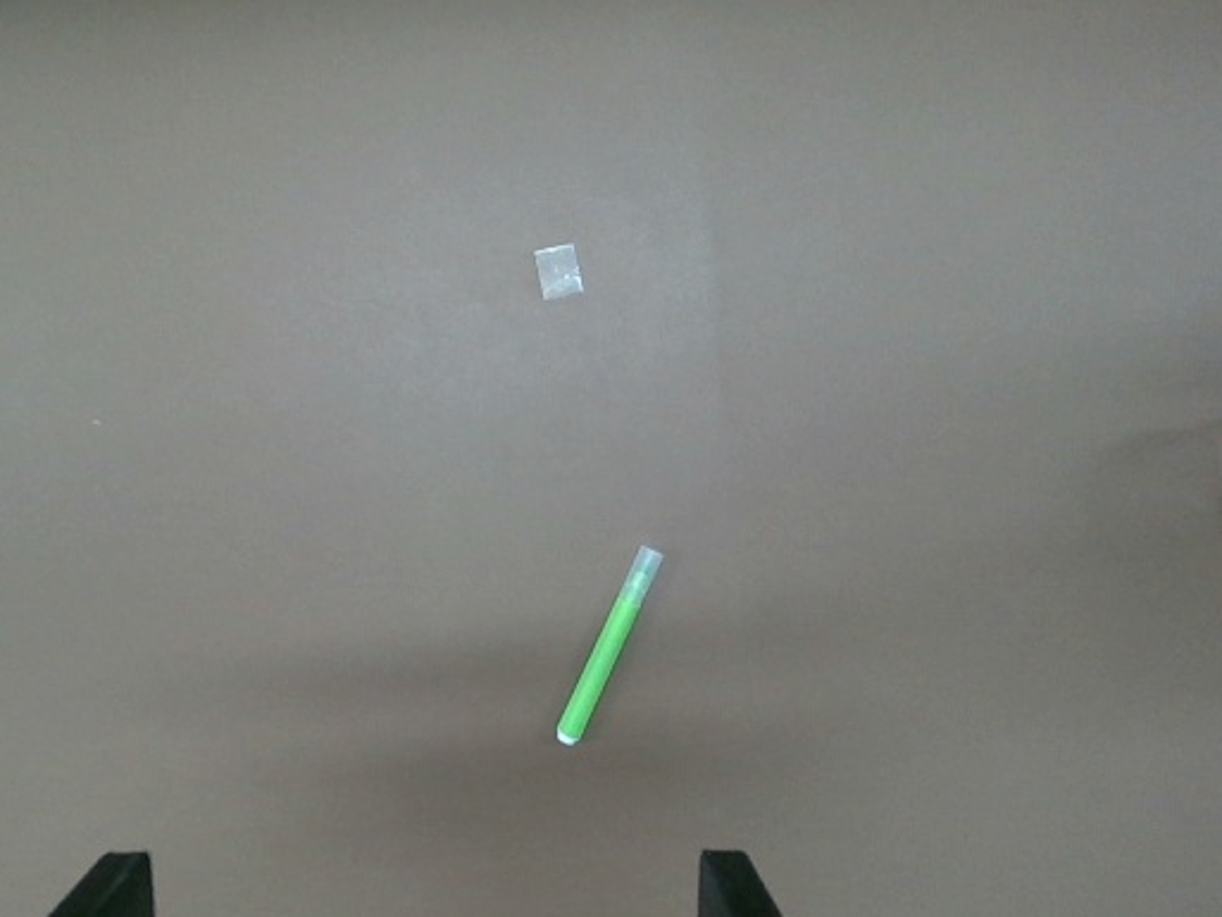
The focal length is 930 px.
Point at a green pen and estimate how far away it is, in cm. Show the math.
Position in the image: (630, 601)
Edge pixels: (565, 741), (652, 551)
Size in pixels = √((652 − 565)² + (741 − 551)²) = 209 px
Actual size ≈ 12.9 cm
Distance from the camera = focal length × actual size / size in pixels = 930 × 12.9 / 209 = 57.4 cm
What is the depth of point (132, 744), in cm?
60.0
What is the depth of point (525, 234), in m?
0.554
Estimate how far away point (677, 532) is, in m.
0.567
